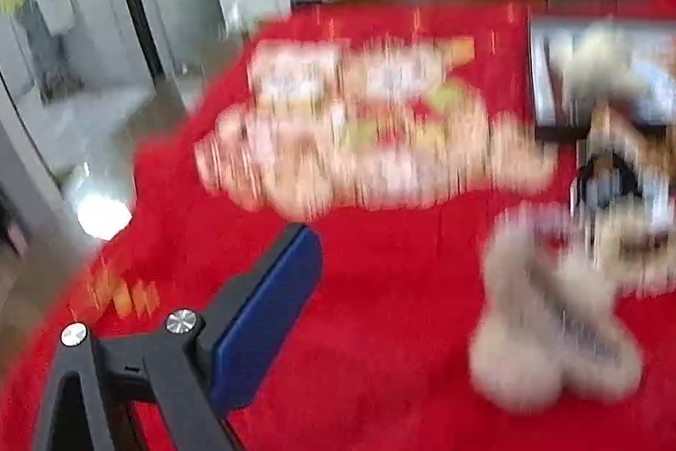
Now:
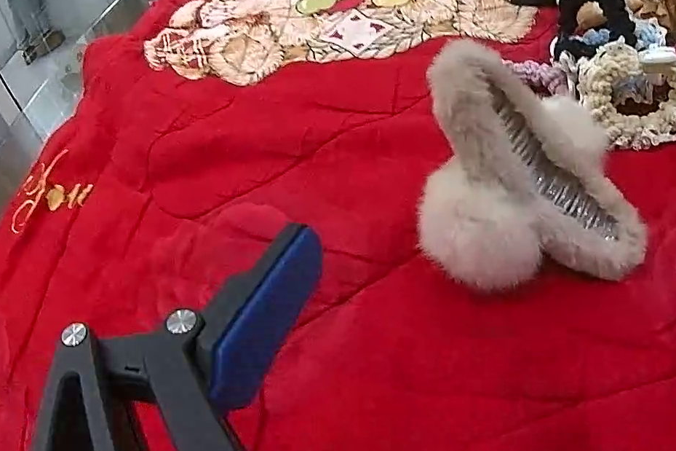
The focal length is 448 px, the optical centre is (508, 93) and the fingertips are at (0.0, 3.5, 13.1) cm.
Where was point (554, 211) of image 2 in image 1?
[571, 354]
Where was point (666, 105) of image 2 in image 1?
[664, 256]
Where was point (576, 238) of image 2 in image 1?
[587, 373]
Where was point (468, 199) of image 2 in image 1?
[508, 346]
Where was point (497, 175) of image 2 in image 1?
[531, 329]
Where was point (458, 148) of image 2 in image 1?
[502, 311]
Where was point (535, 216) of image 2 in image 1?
[557, 358]
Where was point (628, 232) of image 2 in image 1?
[627, 366]
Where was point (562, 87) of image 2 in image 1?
[580, 241]
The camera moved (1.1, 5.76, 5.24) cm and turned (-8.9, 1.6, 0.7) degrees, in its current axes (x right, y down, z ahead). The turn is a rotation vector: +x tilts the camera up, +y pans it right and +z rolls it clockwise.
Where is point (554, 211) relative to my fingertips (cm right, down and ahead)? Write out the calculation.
Same point in image 1: (571, 354)
Lens distortion: too large to triangulate
Estimated depth ≈ 17.0 cm
Right of the camera = (x − centre x) × depth ÷ focal length = (554 − 508) × 17.0 ÷ 448 = 1.7 cm
Down from the camera = (y − centre y) × depth ÷ focal length = (211 − 93) × 17.0 ÷ 448 = 4.5 cm
Offset = (right, down, depth) − fingertips = (1.7, 4.5, 17.0) − (0.0, 3.5, 13.1) = (1.7, 1.0, 3.9) cm
Between the fingers? no
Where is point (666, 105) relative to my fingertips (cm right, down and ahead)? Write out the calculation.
Same point in image 1: (664, 256)
Lens distortion: too large to triangulate
Estimated depth ≈ 23.6 cm
Right of the camera ≈ 8.7 cm
Down from the camera ≈ 0.6 cm
Offset = (right, down, depth) − fingertips = (8.7, 0.6, 23.6) − (0.0, 3.5, 13.1) = (8.7, -2.9, 10.5) cm
Between the fingers? no
